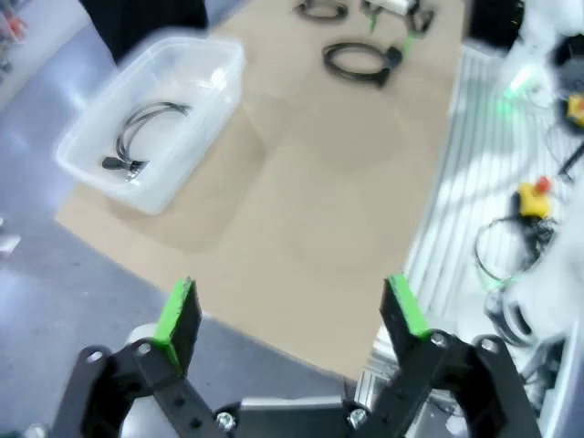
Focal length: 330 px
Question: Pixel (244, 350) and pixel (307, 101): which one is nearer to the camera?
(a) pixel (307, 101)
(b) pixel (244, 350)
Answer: (a)

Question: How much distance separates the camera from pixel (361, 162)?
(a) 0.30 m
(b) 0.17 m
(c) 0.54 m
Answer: (c)

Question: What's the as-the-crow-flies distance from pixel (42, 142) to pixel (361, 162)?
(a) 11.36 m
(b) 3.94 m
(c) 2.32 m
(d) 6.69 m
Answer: (c)

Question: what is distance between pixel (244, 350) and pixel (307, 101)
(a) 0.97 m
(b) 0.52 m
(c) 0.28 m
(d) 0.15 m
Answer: (a)

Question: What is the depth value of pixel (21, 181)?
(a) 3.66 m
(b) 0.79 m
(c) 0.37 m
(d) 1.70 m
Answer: (d)

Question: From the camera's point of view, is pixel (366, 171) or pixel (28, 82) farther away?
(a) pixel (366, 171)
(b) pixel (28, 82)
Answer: (b)

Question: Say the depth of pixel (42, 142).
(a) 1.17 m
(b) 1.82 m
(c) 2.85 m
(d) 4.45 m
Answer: (b)

